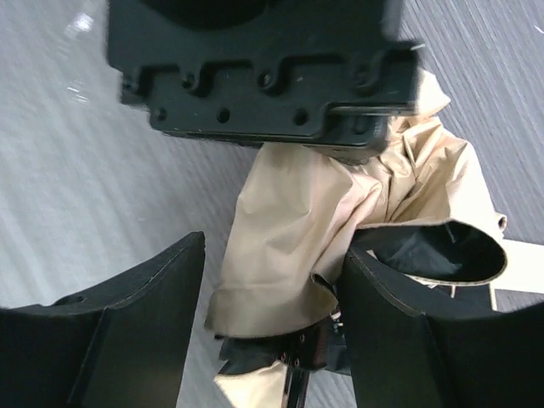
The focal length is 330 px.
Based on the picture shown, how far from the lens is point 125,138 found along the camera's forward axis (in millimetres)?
169

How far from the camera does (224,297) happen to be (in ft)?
0.446

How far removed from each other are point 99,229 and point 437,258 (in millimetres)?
158

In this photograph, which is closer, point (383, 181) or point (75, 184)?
point (383, 181)

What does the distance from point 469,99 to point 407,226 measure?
0.435 ft

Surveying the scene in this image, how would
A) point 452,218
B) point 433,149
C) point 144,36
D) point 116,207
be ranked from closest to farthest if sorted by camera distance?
point 144,36
point 452,218
point 433,149
point 116,207

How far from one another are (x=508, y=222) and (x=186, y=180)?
0.656ft

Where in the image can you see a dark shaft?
(293, 387)

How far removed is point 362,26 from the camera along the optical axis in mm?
62

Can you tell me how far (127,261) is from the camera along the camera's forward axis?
0.166 meters

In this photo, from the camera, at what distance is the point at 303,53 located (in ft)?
0.221

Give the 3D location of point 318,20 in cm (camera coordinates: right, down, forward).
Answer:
(0.9, -3.6, 6.5)

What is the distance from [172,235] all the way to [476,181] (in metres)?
0.142

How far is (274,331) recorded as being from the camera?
127mm

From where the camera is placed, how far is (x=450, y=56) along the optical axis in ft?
0.686

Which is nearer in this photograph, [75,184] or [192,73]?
[192,73]

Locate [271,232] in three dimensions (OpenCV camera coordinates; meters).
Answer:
(-0.001, 0.011, 0.125)

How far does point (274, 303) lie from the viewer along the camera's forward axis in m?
0.125

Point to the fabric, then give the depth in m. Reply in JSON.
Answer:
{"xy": [297, 229], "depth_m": 0.120}
